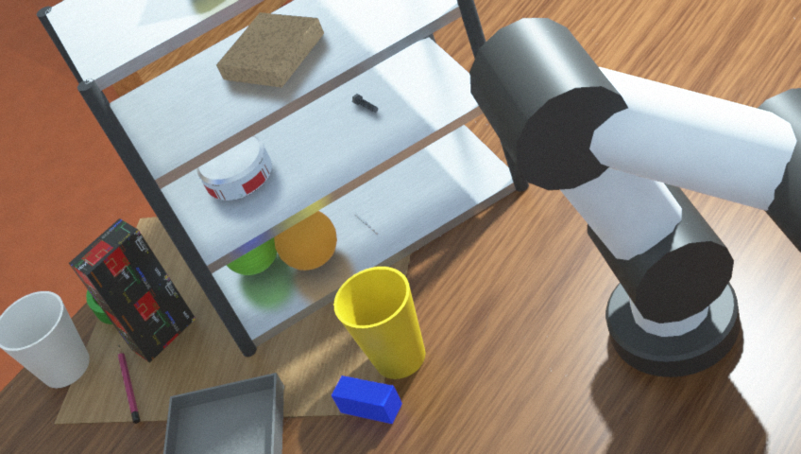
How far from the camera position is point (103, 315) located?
151.3cm

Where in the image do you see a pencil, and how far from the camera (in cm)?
(128, 386), 142.7 cm

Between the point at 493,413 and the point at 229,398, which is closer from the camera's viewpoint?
the point at 493,413

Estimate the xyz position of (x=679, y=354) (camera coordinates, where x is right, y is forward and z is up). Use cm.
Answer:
(28.5, 119.8, -13.0)

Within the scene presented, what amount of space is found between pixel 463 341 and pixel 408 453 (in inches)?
6.00

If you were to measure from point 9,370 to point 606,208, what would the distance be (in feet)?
7.070

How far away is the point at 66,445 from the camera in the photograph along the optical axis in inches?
55.31

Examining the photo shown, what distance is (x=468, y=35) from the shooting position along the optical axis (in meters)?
1.308

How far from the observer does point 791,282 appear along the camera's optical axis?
4.143 feet

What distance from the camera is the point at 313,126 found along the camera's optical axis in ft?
4.720

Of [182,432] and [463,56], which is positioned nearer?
[182,432]

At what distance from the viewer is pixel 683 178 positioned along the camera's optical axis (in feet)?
3.231

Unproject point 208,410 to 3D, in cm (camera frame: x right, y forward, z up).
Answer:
(-22.5, 137.1, -21.4)

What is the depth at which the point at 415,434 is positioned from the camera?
1.268 meters

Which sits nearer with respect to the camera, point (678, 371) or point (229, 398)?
point (678, 371)

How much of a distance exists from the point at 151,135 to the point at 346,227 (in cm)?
31.5

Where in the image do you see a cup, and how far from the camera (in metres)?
(375, 305), 1.329 metres

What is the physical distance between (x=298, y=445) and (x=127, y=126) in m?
0.403

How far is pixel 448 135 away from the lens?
1.567m
